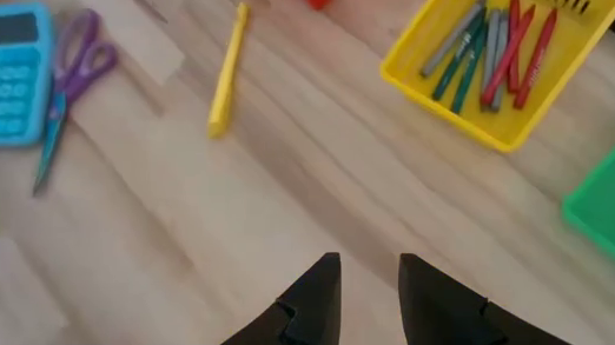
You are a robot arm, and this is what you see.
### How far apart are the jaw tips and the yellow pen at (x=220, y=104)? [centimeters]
Approximately 30.2 centimeters.

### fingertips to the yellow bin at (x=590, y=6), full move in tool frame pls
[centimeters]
It's 18.2 centimeters right, 9.3 centimeters up and 22.6 centimeters forward in the gripper's frame.

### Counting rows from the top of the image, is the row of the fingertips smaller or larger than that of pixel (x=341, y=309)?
The row number is smaller for the fingertips.

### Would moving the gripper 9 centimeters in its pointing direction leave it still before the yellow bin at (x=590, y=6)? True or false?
true

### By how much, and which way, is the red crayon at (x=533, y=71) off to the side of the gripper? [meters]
It comes to 0.145 meters right.

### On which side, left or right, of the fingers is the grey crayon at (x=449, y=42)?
Right, no doubt.

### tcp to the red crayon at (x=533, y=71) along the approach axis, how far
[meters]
Roughly 0.225 meters.

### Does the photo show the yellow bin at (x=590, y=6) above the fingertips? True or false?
True.

